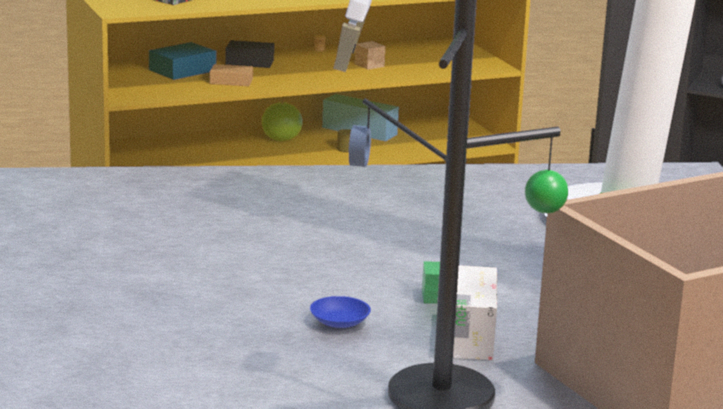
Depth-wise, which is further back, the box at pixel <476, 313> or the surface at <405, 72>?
The surface at <405, 72> is the farther one.
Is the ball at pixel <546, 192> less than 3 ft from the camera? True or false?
False
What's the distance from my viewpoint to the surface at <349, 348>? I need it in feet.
6.9 ft.
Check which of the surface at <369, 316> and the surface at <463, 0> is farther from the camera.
That's the surface at <369, 316>.
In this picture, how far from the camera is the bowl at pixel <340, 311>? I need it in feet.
7.3 ft, roughly.
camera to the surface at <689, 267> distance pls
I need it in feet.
Approximately 7.1 ft.
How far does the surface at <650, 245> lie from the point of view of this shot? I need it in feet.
It's 6.9 ft away.
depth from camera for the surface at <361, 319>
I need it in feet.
About 7.1 ft from the camera.
